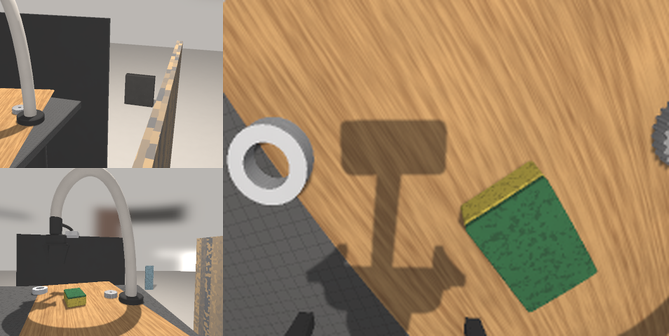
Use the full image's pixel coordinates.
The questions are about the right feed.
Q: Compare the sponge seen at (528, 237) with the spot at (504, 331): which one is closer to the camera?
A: the sponge seen at (528, 237)
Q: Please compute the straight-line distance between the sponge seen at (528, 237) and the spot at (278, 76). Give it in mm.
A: 188 mm
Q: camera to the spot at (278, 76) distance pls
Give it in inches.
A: 8.8 in
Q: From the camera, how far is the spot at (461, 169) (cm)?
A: 25.6 cm
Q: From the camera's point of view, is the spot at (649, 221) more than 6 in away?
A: yes
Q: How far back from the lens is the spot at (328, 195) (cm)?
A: 25.6 cm
